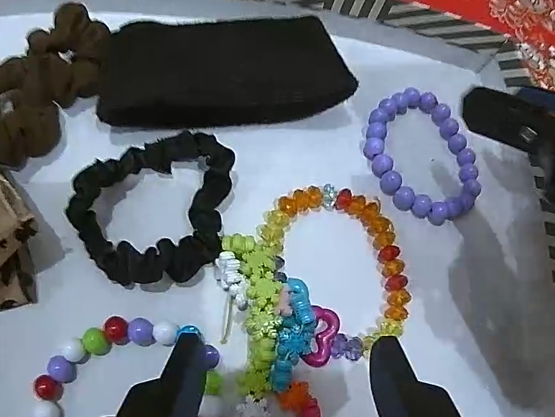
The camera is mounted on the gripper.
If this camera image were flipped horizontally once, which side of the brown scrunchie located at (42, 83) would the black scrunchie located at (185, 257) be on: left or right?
left
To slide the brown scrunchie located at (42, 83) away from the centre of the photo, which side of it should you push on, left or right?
right
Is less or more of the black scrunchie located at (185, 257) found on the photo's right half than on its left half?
less
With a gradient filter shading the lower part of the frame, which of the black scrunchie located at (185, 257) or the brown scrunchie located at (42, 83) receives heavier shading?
the black scrunchie
